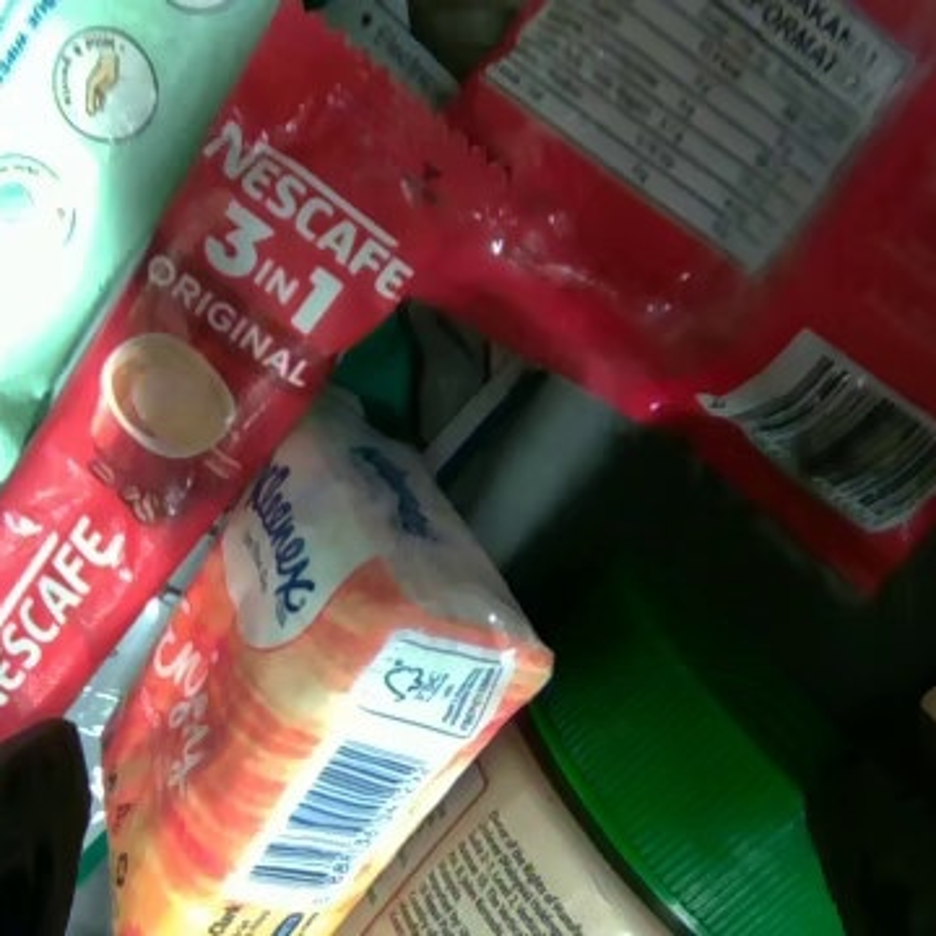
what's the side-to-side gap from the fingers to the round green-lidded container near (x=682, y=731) right by 3 centimeters
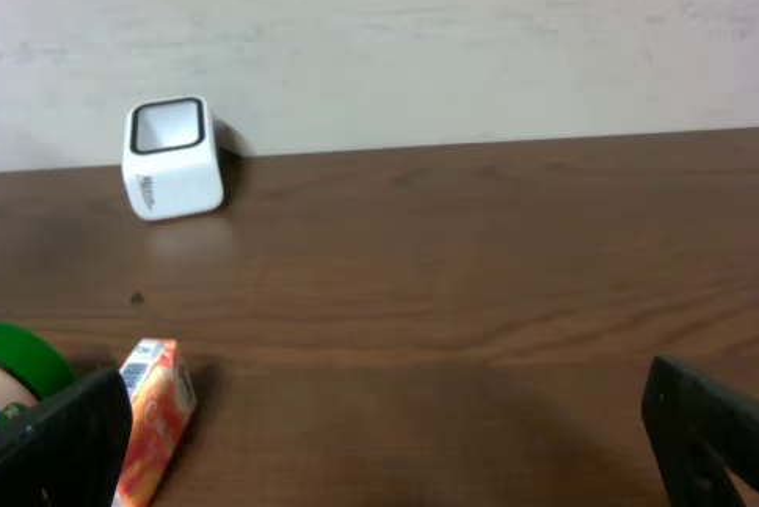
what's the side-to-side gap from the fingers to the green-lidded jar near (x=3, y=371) left by 19 centimeters
